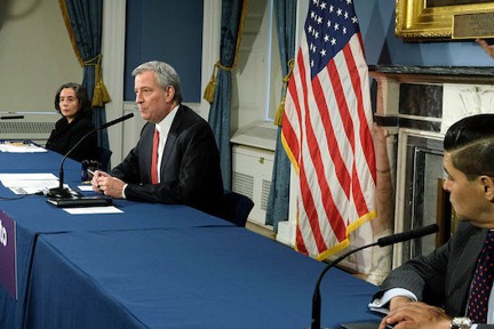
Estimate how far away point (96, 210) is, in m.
3.31
